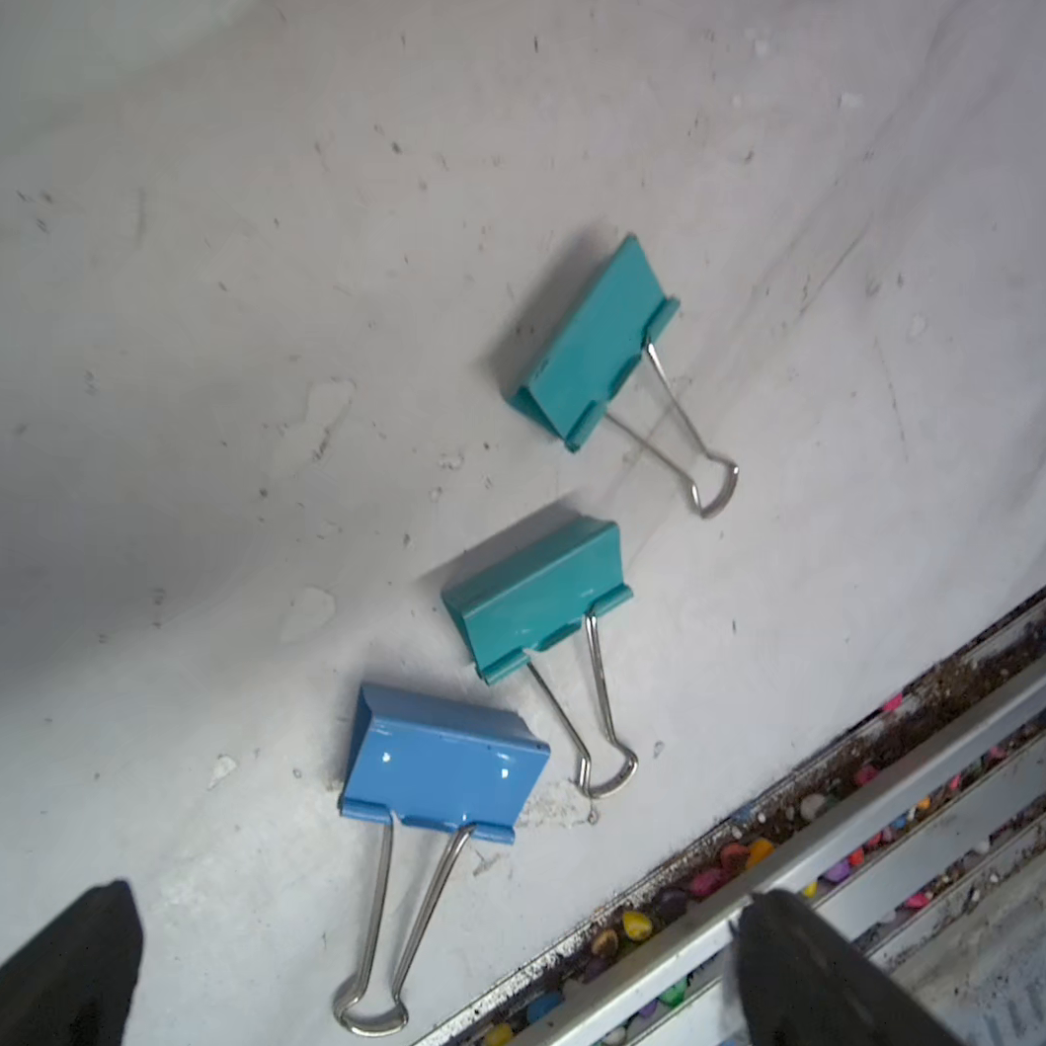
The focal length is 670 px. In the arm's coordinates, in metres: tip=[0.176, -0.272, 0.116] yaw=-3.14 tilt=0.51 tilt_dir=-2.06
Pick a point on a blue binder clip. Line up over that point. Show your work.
Blue binder clip: pixel (443, 761)
Going straight down, the gripper lands at: (371, 750)
Offset right in the image ≈ 0.019 m
Offset up in the image ≈ -0.004 m
Image right, in the arm's axes = (cos(yaw), sin(yaw)) = (cos(-3.14), sin(-3.14)) = (-1.000, -0.002)
Image up, in the arm's axes = (-sin(yaw), cos(yaw)) = (0.002, -1.000)
Move = offset right · image right + offset up · image up = 0.019 · (-1.000, -0.002) + (-0.004) · (0.002, -1.000) = (-0.019, 0.004) m
Goal = tip + move = (0.176, -0.272) + (-0.019, 0.004) = (0.157, -0.268) m
Distance to move = √((-0.019)² + 0.004²) = 0.019 m
Lined up to begin with (within 0.02 m)? 0.019 < 0.02, so yes
